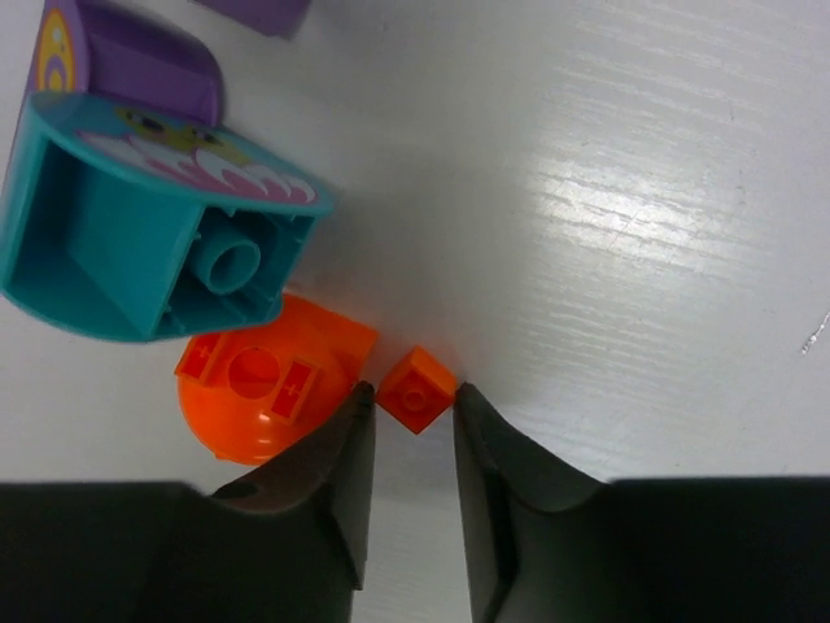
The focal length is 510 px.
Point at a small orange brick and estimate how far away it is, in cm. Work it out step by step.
Pixel: (416, 392)
Opposite edges: (395, 417), (441, 364)
Apparent size = sqrt((441 - 395)**2 + (417 - 364)**2) = 70 px
Real size ~ 1.9 cm
Depth = focal length * real size / apparent size = 510 * 1.9 / 70 = 13.8 cm
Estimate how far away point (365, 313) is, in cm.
14.3
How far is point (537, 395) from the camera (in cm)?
14.7
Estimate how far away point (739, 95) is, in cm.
11.7
